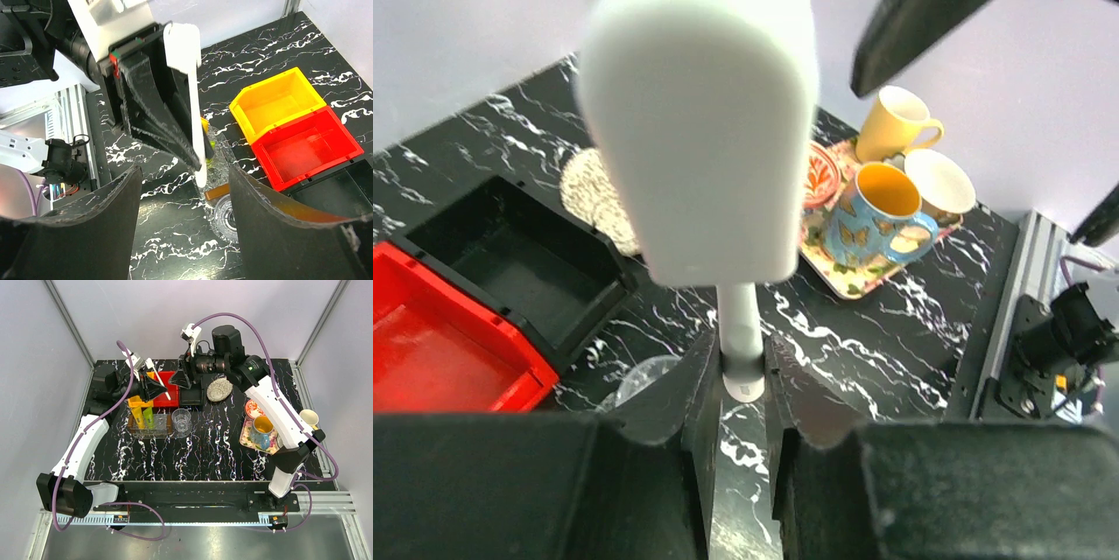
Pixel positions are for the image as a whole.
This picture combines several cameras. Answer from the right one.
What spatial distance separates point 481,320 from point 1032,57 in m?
0.781

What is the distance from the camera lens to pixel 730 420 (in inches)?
18.16

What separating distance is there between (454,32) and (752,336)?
59.0 centimetres

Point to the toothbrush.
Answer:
[705,140]

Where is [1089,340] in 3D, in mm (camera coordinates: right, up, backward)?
(382, -62, -502)

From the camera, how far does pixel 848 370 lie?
528mm

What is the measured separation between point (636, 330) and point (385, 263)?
8.82 inches

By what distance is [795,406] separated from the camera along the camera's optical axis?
0.280ft

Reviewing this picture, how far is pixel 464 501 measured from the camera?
30mm

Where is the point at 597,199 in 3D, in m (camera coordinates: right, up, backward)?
(-0.183, 0.104, -0.551)

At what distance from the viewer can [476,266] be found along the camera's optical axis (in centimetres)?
46.8

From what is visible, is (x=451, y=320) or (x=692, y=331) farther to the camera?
(x=692, y=331)

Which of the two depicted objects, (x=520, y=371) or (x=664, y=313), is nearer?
(x=520, y=371)

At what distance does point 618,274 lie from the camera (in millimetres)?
460

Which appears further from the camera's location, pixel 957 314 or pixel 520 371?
pixel 957 314

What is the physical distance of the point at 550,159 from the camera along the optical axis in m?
0.570

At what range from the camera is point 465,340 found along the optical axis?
429 mm

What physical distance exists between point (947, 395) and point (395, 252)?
58.6 centimetres
